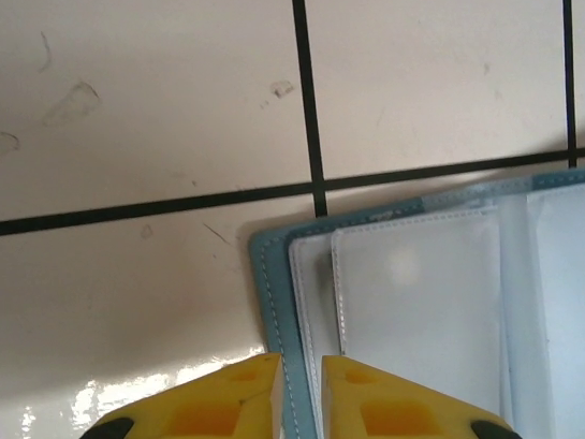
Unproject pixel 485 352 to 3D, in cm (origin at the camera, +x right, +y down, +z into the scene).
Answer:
(6.7, 4.6, 14.5)

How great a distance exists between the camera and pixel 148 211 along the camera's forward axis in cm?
11.9

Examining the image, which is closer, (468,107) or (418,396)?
(418,396)

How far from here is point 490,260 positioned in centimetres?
14.2

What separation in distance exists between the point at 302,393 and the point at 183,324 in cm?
4.5

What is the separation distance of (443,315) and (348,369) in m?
0.071

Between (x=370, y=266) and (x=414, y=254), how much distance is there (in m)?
0.015

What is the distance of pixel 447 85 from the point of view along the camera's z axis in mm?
139

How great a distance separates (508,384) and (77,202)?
155 mm

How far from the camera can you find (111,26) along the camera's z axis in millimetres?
112

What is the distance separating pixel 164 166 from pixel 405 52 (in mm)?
83

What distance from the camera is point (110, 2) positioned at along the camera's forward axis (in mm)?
112

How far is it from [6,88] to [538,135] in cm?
16.7

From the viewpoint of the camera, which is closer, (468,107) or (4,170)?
(4,170)

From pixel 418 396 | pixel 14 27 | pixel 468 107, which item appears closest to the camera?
pixel 418 396

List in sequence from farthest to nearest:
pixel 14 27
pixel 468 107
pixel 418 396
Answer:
pixel 468 107, pixel 14 27, pixel 418 396

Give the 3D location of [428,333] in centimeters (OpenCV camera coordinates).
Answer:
(4.5, 3.8, 14.0)

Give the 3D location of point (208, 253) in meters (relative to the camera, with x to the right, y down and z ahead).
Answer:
(-0.024, 0.010, 0.124)

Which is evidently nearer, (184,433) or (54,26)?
(184,433)

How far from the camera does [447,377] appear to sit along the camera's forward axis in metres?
0.143

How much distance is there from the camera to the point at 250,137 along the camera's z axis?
0.408ft

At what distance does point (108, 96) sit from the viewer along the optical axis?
114mm

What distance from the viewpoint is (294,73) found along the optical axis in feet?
0.413
